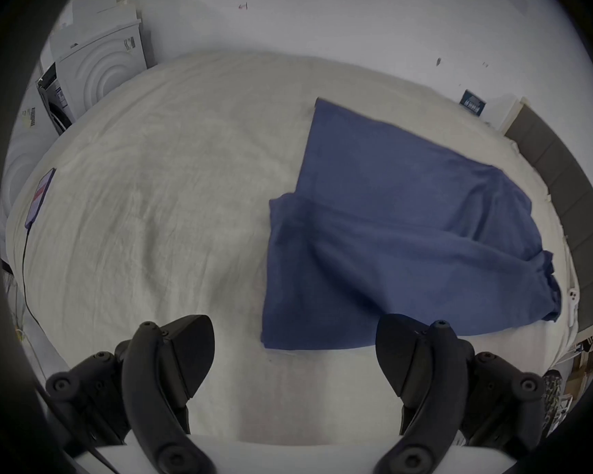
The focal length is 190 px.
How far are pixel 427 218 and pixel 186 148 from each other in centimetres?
33.7

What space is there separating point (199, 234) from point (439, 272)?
0.258m

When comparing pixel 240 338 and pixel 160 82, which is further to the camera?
pixel 160 82

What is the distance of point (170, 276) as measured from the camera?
150 millimetres

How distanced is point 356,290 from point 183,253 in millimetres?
161

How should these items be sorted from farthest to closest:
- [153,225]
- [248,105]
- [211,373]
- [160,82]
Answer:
[160,82]
[248,105]
[153,225]
[211,373]

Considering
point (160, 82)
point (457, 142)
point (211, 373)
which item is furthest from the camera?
point (160, 82)

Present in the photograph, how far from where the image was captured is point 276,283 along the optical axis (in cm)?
15.8

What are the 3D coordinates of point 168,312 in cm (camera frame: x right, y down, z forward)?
(-10.9, 6.7, 13.6)

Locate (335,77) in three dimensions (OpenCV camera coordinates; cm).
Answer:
(11.1, -45.1, 41.9)

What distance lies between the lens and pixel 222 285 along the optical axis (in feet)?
0.506

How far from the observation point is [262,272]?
164 millimetres

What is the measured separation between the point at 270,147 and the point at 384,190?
15.6 cm

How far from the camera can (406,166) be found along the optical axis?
0.250m

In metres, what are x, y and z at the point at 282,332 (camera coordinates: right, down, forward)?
(-0.011, 0.076, 0.141)

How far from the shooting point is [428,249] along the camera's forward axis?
0.624ft

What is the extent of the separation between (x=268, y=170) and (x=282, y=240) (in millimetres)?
94

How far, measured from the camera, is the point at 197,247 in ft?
0.546

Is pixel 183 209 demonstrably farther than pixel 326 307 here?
Yes

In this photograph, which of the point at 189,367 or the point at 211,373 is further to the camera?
the point at 211,373

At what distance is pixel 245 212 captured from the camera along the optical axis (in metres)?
0.189

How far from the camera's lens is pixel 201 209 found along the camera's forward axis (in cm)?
18.5

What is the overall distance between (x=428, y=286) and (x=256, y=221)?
19.0 cm
